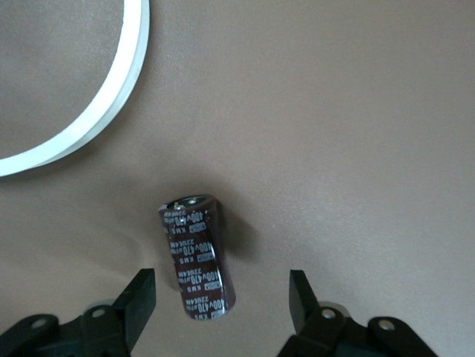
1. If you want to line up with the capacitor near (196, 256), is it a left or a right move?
left
